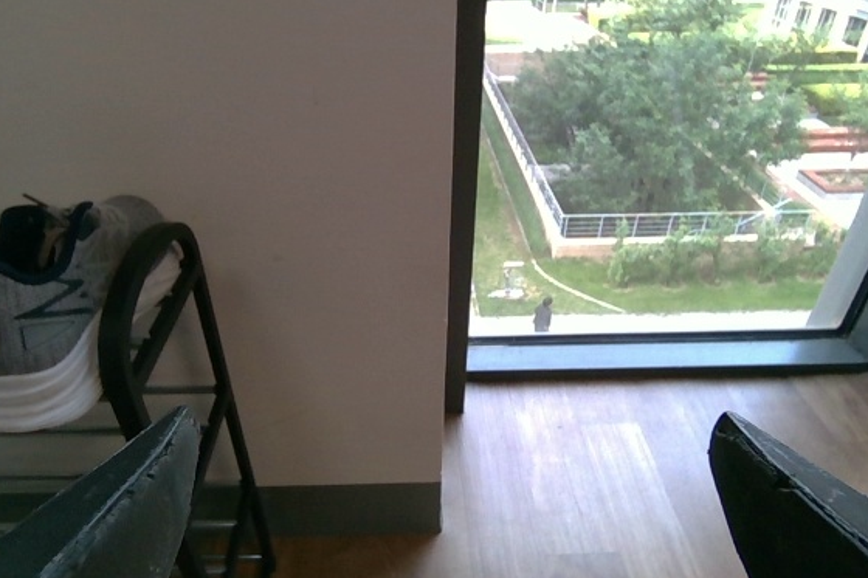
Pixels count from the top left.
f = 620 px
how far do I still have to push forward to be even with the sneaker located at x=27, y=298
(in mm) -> 238 mm or so.
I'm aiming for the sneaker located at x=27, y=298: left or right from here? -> Looks like left.
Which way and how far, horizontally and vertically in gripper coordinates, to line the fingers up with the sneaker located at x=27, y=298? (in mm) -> The gripper should go 235 mm to the left and 118 mm down.
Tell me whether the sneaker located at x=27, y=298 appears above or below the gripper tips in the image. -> In the image, the sneaker located at x=27, y=298 is above the gripper tips.
